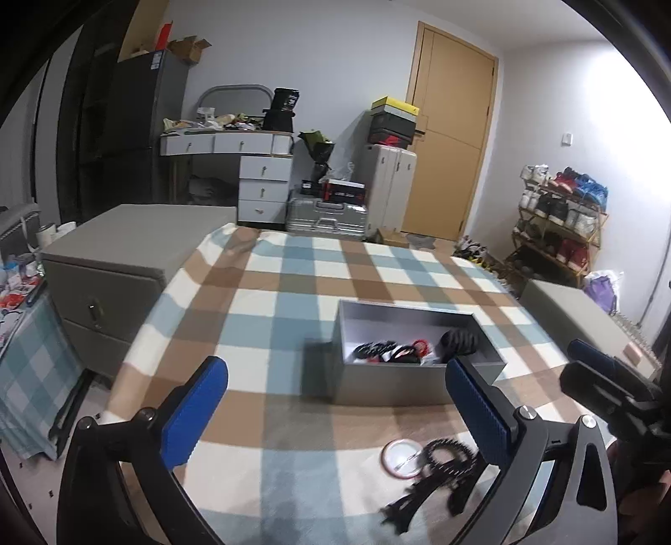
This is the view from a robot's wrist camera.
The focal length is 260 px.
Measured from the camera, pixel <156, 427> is 0.054 m away.
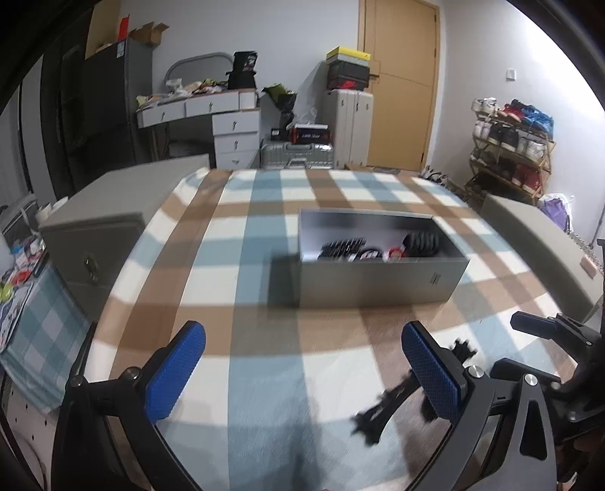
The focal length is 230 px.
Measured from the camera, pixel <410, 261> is 0.196 m away.
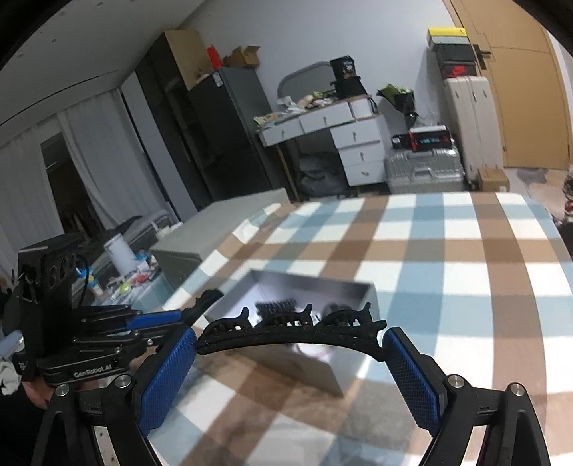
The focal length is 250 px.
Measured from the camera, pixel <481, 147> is 1.078 m away.
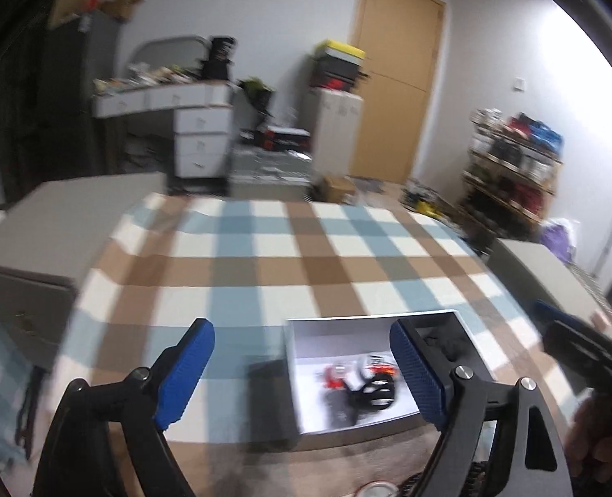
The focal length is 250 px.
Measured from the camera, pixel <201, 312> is 0.260 m away.
